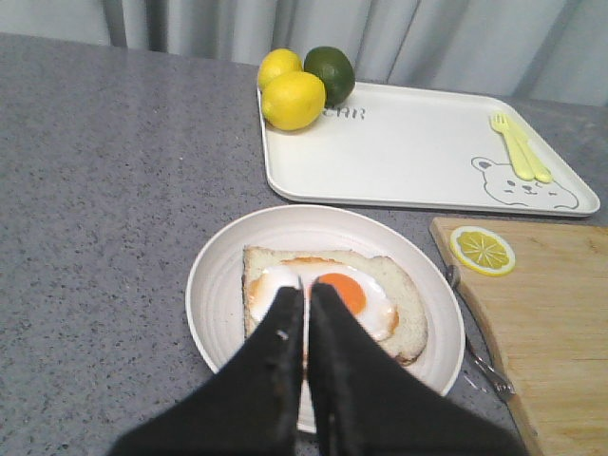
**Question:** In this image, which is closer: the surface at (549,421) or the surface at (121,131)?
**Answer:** the surface at (549,421)

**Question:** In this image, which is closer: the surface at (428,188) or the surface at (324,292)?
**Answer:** the surface at (324,292)

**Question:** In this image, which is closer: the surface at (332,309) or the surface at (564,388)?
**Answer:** the surface at (332,309)

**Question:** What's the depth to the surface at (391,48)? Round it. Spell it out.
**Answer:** sixty-nine centimetres

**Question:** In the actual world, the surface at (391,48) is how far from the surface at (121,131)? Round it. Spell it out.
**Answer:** forty-one centimetres

